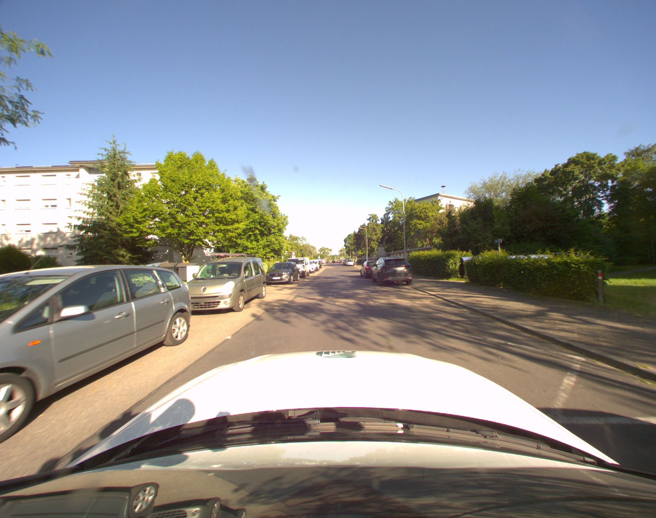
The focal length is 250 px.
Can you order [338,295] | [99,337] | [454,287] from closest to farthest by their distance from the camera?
[99,337] → [338,295] → [454,287]

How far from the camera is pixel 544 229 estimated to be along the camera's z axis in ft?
60.8

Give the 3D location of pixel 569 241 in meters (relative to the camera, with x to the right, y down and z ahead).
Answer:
(17.81, -1.22, 18.43)

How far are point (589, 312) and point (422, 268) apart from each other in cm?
1309

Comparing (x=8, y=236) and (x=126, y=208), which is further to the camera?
(x=8, y=236)

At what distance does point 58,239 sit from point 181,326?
115 ft

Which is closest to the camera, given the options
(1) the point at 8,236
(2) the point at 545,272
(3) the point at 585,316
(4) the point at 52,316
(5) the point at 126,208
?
(4) the point at 52,316

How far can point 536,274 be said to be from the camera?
27.9 ft

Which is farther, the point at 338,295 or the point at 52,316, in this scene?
the point at 338,295

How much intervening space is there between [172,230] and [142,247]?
2.56 metres

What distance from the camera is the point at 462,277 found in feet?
53.2

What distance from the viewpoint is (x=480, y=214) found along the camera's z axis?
914 inches

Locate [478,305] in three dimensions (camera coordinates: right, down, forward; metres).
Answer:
(4.58, 1.48, 7.69)

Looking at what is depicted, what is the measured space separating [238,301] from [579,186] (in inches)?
1756

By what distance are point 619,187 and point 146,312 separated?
1872 inches

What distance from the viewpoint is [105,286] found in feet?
12.7

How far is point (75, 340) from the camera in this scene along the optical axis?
9.33ft

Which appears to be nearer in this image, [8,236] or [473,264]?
[473,264]

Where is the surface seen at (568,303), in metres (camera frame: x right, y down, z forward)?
(6.98, 1.34, 7.27)

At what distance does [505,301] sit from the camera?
26.5ft

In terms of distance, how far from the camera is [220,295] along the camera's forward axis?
7274mm

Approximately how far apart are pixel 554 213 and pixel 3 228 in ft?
174

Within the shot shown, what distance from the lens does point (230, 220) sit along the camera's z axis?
19677 millimetres
